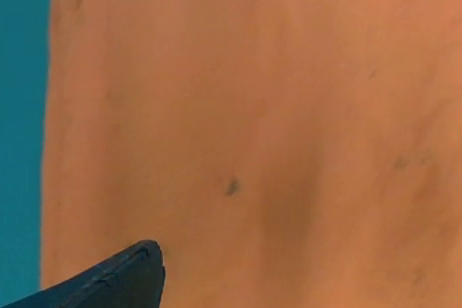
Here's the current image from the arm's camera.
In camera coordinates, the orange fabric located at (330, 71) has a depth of 23 centimetres.
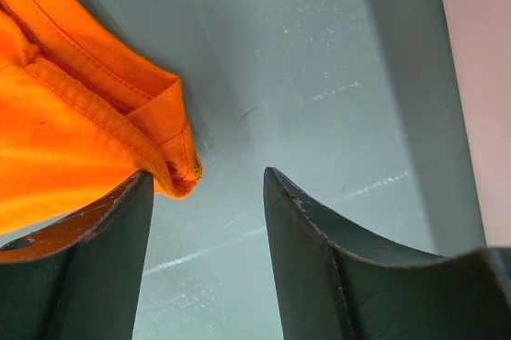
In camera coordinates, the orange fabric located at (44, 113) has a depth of 14 centimetres.
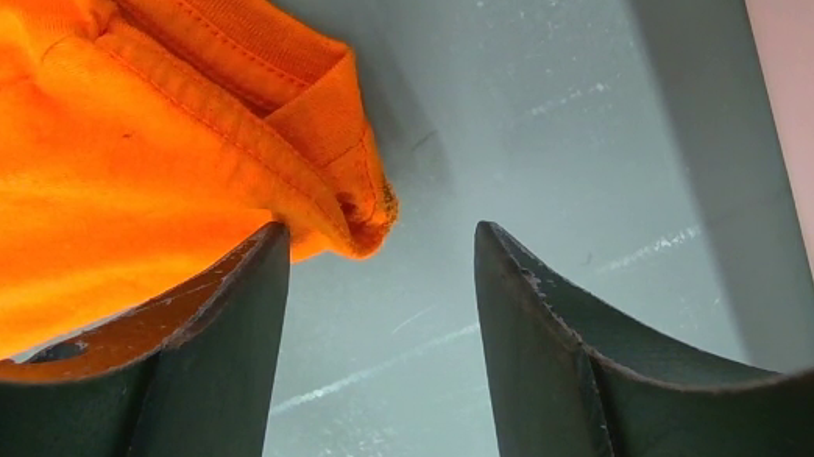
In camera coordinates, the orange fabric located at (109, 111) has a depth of 14 centimetres.
